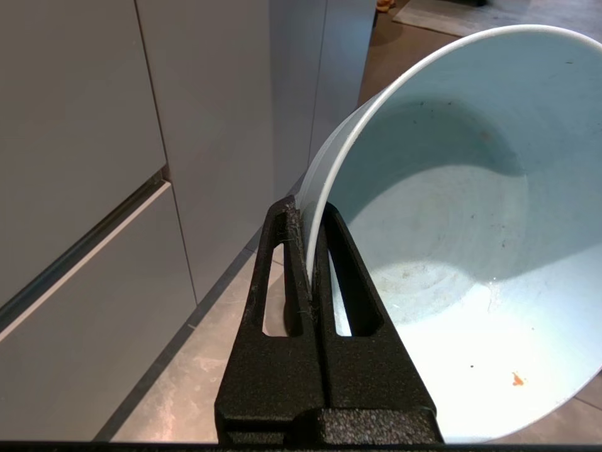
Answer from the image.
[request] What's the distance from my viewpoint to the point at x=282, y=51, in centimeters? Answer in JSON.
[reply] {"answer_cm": 68.9}
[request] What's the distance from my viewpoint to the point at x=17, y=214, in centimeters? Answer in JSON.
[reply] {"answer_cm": 34.1}
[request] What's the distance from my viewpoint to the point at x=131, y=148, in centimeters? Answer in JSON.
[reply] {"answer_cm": 44.4}
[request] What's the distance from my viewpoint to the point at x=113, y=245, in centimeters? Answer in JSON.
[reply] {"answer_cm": 47.4}
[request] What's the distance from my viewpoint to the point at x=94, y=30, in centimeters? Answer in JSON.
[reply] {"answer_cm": 34.7}
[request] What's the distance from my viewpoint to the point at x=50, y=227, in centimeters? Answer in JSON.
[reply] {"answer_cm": 38.1}
